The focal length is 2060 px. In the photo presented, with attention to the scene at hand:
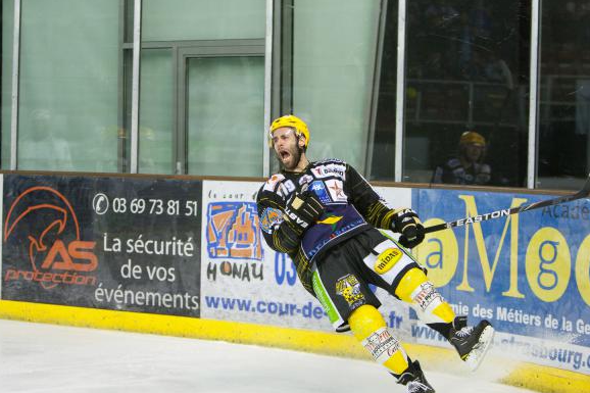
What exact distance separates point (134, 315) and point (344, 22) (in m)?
2.42

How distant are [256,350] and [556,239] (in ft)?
8.83

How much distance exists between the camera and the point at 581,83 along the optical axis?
38.7 feet

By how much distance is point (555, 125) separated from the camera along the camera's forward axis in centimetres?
1195

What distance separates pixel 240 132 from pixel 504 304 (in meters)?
4.33

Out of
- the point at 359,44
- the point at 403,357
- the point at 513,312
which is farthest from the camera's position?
the point at 359,44

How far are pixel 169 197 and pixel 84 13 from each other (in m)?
2.53

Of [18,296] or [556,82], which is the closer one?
[556,82]

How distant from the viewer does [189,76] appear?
15.0 meters

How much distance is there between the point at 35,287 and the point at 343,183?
214 inches

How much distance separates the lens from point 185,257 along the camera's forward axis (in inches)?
531

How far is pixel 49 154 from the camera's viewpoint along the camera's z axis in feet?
52.1

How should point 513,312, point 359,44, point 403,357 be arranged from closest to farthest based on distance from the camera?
point 403,357 → point 513,312 → point 359,44

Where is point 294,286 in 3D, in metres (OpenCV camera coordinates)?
(0.00, 0.55, 12.54)

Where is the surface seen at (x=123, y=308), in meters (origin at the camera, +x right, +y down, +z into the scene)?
(-1.15, 0.75, 13.85)

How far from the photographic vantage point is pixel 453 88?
12663 millimetres

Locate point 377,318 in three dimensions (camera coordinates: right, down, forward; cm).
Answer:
(35, 53, 887)

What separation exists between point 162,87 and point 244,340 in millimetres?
2952

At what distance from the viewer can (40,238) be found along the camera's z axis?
14.6 metres

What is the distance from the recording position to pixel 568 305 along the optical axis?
10.1 meters

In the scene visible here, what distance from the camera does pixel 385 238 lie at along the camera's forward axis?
935 cm

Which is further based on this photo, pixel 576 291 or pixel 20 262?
pixel 20 262

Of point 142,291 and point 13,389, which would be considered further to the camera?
point 142,291
